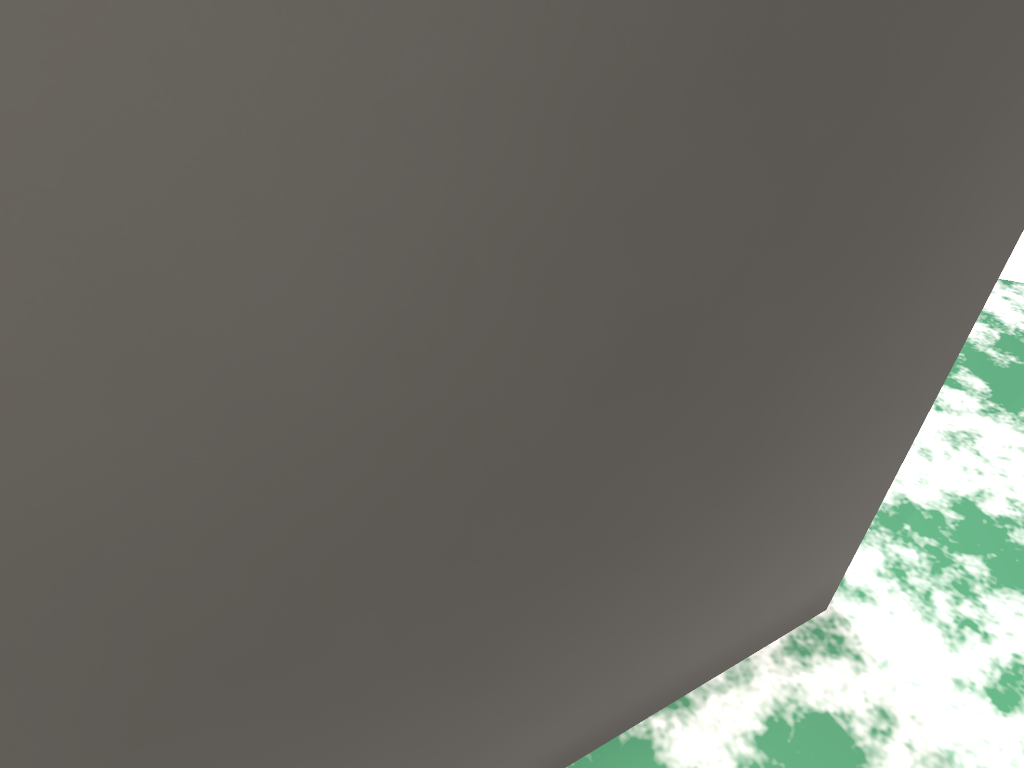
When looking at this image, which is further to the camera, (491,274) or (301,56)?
(491,274)

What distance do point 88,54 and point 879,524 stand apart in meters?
0.50

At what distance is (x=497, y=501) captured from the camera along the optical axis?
20.2cm

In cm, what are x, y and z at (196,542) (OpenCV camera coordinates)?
(-6.7, 3.4, 15.6)

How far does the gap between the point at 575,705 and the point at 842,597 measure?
0.679 feet

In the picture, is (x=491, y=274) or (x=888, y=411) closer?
(x=491, y=274)

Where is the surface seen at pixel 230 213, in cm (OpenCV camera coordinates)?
(-4.6, -2.8, 11.9)

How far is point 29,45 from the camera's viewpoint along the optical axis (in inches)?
3.70

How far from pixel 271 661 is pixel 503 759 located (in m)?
0.16

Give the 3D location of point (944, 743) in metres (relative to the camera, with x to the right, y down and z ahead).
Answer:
(0.218, 0.182, 0.369)

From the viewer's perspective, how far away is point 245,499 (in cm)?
15.6

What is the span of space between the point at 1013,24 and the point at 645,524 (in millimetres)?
180

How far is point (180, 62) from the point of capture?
0.340 ft

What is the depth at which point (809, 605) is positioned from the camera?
1.331ft

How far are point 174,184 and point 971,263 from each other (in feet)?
0.88

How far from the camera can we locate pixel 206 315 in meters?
0.13

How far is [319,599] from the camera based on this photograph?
187 mm

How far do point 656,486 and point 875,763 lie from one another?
0.23 meters

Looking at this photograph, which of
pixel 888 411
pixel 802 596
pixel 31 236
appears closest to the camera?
pixel 31 236

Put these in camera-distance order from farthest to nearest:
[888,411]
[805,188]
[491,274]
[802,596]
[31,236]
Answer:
[802,596] > [888,411] > [805,188] > [491,274] > [31,236]

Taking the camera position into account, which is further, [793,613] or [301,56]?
[793,613]

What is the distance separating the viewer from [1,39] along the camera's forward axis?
0.303ft

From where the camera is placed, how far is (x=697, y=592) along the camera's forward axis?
313 mm
